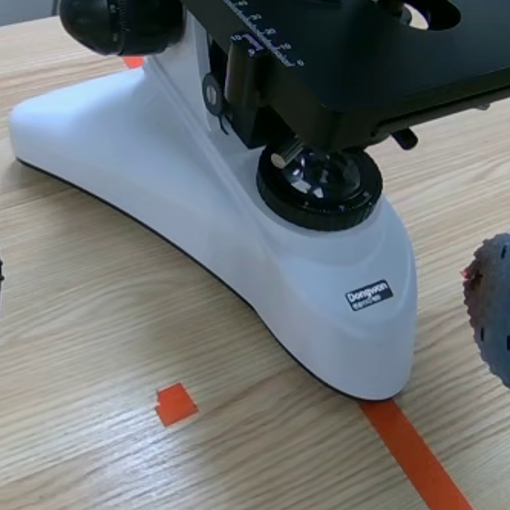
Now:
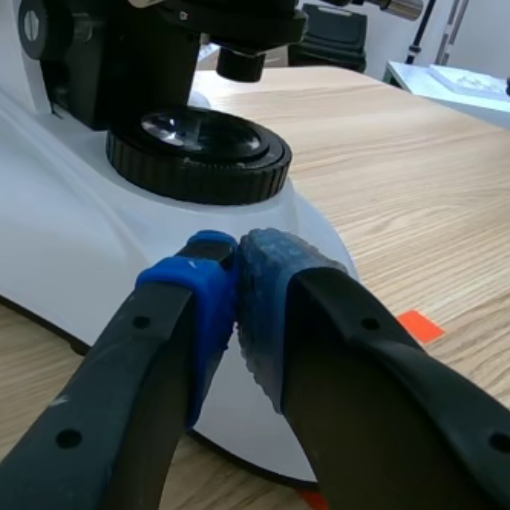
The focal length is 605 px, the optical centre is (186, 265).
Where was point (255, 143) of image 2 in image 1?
[357, 180]
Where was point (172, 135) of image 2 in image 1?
[300, 178]
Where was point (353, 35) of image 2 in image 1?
out of view
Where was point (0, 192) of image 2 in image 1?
[187, 194]
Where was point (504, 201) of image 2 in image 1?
out of view
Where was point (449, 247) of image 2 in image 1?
out of view
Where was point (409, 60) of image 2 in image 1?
out of view
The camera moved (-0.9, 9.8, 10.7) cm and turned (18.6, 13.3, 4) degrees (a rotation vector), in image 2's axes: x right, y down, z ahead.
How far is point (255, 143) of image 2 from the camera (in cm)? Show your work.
In image 1: (357, 180)
Lens distortion: small
Corrected for the turn = (357, 180) rotated by (-18.6, -13.3, -4) degrees = (212, 372)
Parallax in y = 372 - 143 = 229 px
Pixels from centre = 372 - 265 = 107 px
Depth = (focal length * move down - pixels from centre * move ahead) / parallax = (605 * 9.8 - 107 * 10.7) / 229 = (5929 - 1144.9) / 229 = 4784.1 / 229 = 20.9 cm
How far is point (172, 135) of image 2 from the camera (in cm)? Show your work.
In image 1: (300, 178)
Lens distortion: small
Corrected for the turn = (300, 178) rotated by (-18.6, -13.3, -4) degrees = (158, 374)
Parallax in y = 374 - 135 = 239 px
Pixels from centre = 374 - 265 = 109 px
Depth = (focal length * move down - pixels from centre * move ahead) / parallax = (605 * 9.8 - 109 * 10.7) / 239 = (5929 - 1166.3) / 239 = 4762.7 / 239 = 19.9 cm
